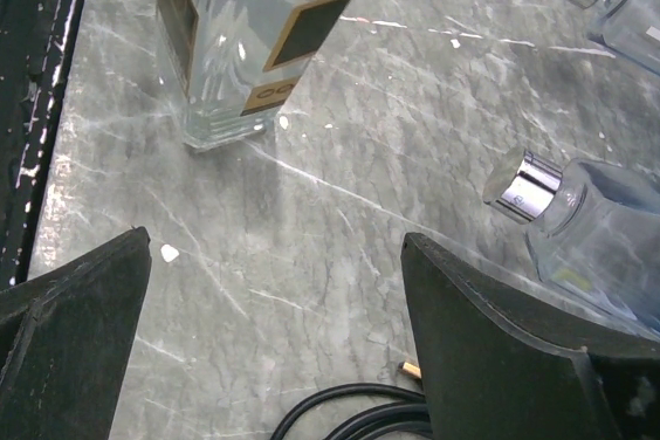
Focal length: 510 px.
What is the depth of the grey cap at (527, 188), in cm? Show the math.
Physical size ~ 3.0 cm
Endpoints: (494, 169), (550, 201)
Size in the image = sqrt((550 - 494)**2 + (201 - 169)**2) = 64 px
Depth = focal length * physical size / size in the image = 510 * 3.0 / 64 = 23.9 cm
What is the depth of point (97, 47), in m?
0.317
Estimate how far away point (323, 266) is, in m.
0.296
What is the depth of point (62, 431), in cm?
9.6
